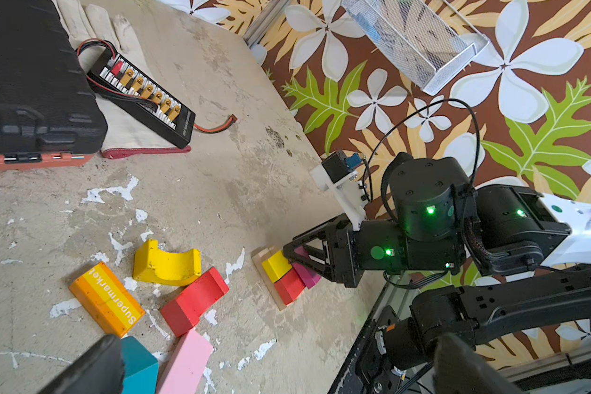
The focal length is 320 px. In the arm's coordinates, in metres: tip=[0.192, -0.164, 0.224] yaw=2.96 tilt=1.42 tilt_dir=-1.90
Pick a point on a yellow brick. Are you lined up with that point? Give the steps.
Yellow brick: at (116, 310)
Spot straight below the gripper: below the picture
Gap right in the picture ≈ 0.002 m
Gap up in the picture ≈ 0.099 m
Picture right, in the arm's axes = (cos(yaw), sin(yaw)) = (cos(2.96), sin(2.96)) = (-0.984, 0.181)
Picture up, in the arm's axes = (-sin(yaw), cos(yaw)) = (-0.181, -0.984)
Move = gap right · picture right + gap up · picture up = 0.002 · (-0.984, 0.181) + 0.099 · (-0.181, -0.984) = (-0.020, -0.097) m
Target = tip + move = (0.192, -0.164) + (-0.020, -0.097) = (0.172, -0.261) m
Length of the move = √((-0.020)² + (-0.097)²) = 0.099 m
Lined up (within 0.02 m)? 0.099 ≥ 0.02, so no
